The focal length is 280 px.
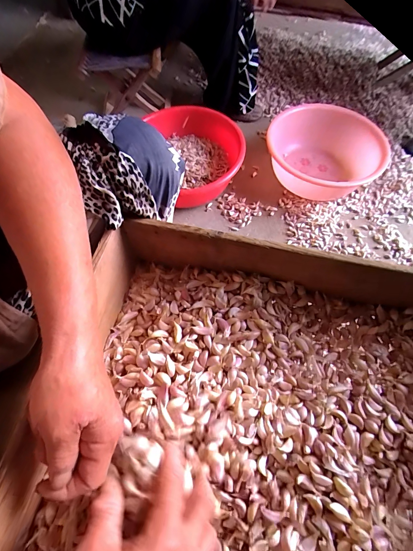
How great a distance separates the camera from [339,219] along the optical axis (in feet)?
2.888

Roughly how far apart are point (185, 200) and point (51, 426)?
68.4 centimetres

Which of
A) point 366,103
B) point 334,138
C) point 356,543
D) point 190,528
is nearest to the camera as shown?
point 190,528

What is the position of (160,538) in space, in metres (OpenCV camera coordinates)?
(-0.033, 0.190, 0.203)

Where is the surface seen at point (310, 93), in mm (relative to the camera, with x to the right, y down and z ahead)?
(417, -724, 1129)

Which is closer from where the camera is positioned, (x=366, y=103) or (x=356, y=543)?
(x=356, y=543)

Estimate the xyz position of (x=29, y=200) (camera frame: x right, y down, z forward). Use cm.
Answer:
(-15.8, -6.7, 25.2)

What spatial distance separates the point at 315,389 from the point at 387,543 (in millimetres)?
150

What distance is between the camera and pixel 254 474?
302mm

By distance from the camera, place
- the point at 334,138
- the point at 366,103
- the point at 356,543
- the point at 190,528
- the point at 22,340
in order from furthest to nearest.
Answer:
the point at 366,103
the point at 334,138
the point at 22,340
the point at 356,543
the point at 190,528

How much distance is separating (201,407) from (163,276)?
187 mm

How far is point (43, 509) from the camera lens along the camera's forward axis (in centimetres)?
28.9

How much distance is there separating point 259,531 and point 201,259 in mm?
306

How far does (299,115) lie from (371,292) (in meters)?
0.783

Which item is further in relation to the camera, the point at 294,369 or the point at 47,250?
the point at 294,369

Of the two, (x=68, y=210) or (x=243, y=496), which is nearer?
(x=68, y=210)

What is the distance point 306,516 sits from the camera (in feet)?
0.969

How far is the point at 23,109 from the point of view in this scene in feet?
0.880

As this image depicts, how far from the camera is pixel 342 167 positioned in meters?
0.997

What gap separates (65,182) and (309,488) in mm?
398

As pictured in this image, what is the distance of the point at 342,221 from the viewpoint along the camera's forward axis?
87.8 cm

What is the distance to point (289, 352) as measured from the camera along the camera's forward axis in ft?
1.229

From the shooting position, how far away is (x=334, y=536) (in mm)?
285
